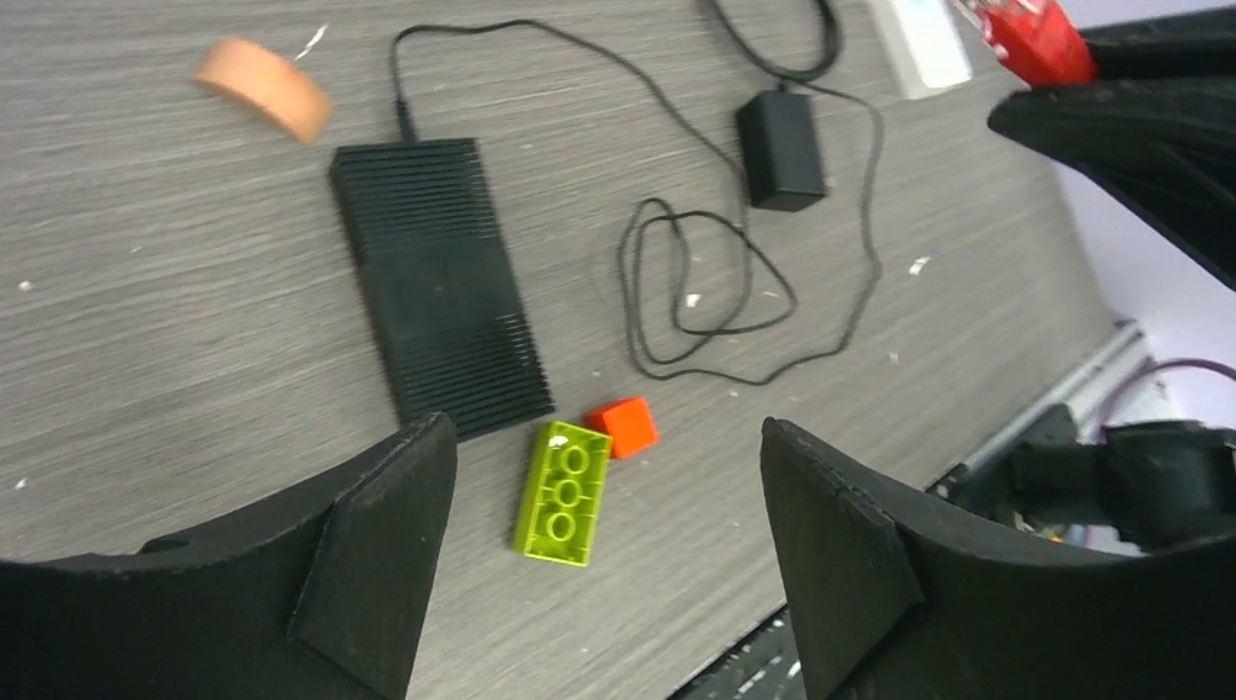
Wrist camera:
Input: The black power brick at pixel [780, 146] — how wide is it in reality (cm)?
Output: 5.1
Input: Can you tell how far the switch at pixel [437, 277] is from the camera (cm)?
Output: 28.2
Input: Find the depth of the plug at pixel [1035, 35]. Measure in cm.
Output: 13.9
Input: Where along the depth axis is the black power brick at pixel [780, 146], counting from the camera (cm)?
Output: 40.0
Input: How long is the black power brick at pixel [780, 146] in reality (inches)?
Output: 3.0
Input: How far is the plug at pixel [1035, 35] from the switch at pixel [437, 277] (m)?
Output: 0.228
